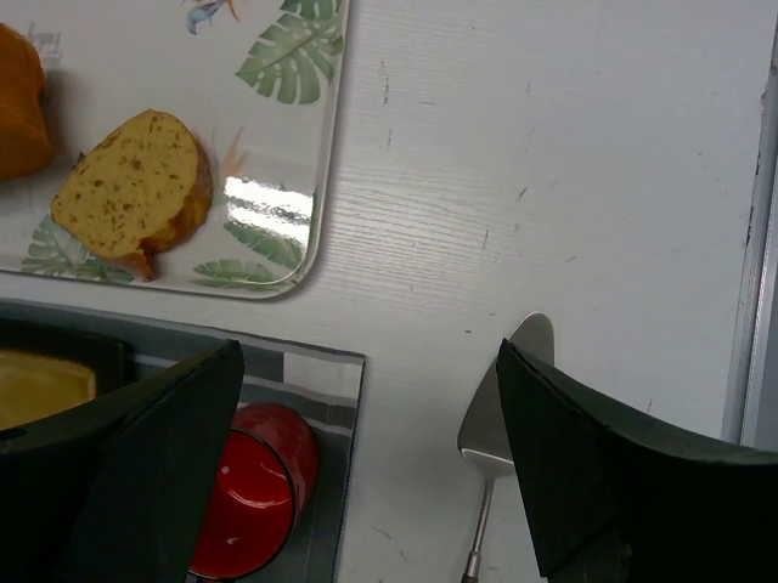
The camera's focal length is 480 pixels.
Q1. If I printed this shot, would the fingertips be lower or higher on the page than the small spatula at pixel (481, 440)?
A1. In the shot, the fingertips appear higher than the small spatula at pixel (481, 440).

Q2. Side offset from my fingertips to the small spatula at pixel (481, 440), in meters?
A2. Something like 0.073m to the right.

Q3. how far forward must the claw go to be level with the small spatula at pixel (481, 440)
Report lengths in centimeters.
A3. 5.7cm ahead.

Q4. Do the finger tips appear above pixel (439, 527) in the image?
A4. Yes.

